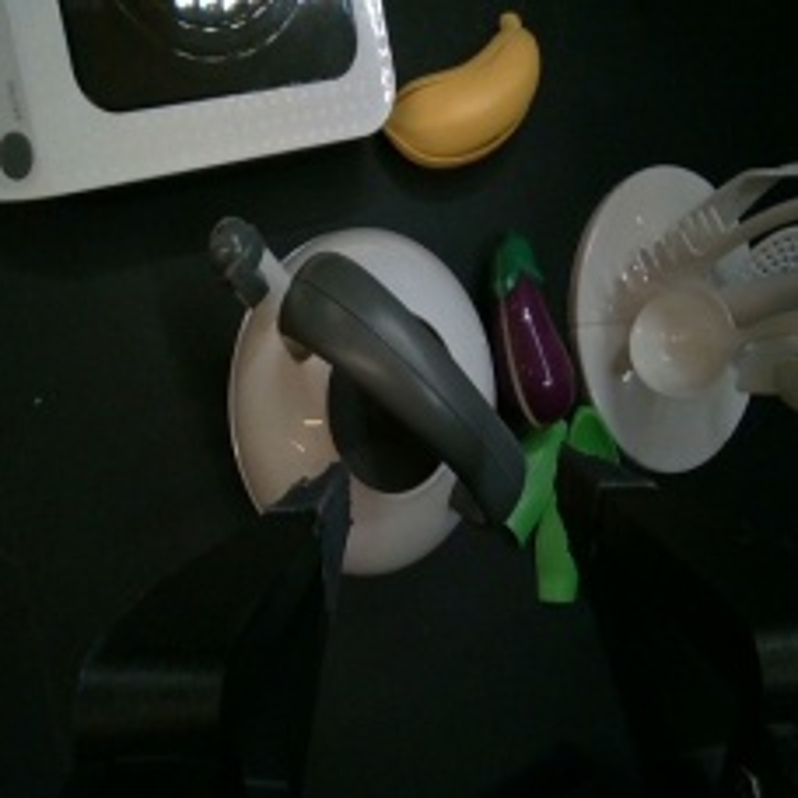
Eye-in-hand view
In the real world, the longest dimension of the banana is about 89 mm.
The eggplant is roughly 31 mm across.
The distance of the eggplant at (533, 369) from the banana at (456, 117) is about 109 mm.
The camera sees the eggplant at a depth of 293 mm.
